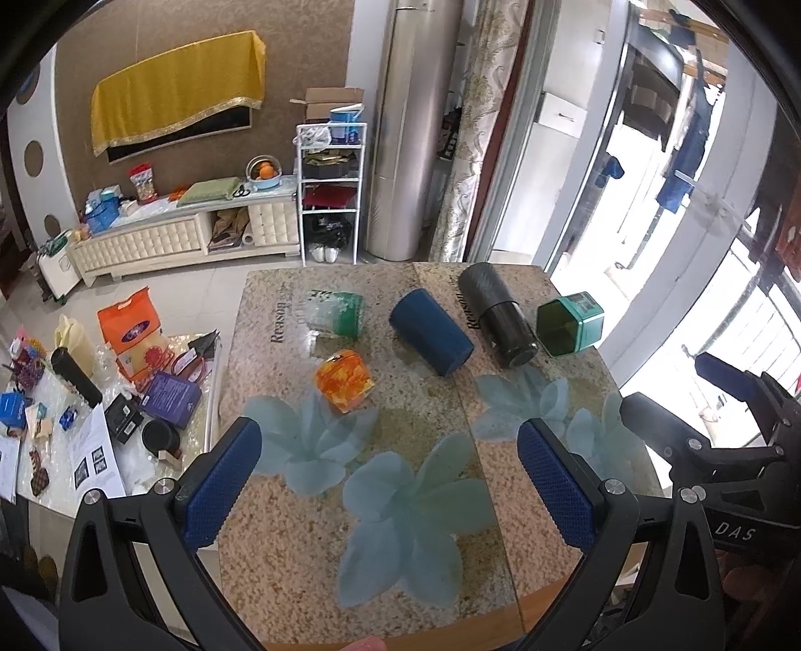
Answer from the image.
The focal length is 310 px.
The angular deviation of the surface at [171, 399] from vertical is 88°.
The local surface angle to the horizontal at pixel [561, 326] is 87°.
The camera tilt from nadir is 43°.
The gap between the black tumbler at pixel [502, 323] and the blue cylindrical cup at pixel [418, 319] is 2.1 inches.
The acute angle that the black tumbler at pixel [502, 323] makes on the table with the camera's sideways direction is 71°.
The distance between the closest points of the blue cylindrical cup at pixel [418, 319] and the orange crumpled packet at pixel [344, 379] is 3.7 inches.
